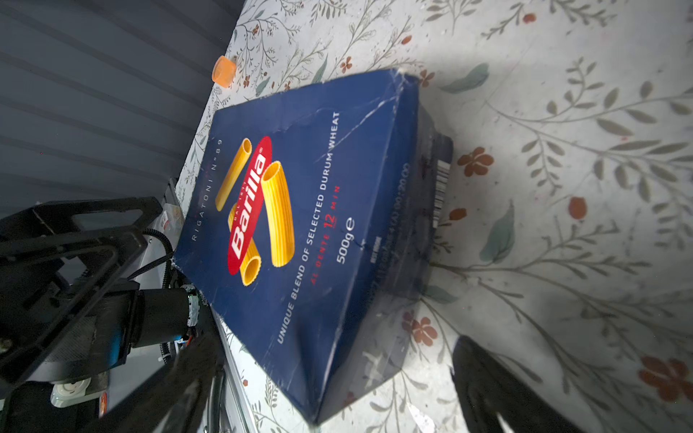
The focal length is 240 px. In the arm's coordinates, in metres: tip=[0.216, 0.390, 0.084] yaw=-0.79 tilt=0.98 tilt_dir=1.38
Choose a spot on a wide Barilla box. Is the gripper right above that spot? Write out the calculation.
Wide Barilla box: at (306, 236)
Where the gripper would land: (332, 349)
Gap right in the image ≈ -0.018 m
Gap up in the image ≈ 0.044 m
Image right, in the arm's axes = (cos(yaw), sin(yaw)) = (cos(-0.79), sin(-0.79)) = (0.704, -0.710)
Image up, in the arm's axes = (-sin(yaw), cos(yaw)) = (0.710, 0.704)
Move = gap right * image right + gap up * image up = -0.018 * (0.704, -0.710) + 0.044 * (0.710, 0.704) = (0.019, 0.044) m
Target = tip + move = (0.216, 0.390) + (0.019, 0.044) = (0.235, 0.434) m
Length of the move = sqrt(0.019^2 + 0.044^2) = 0.048 m
Lined up (within 0.02 m)? 0.048 >= 0.02, so no
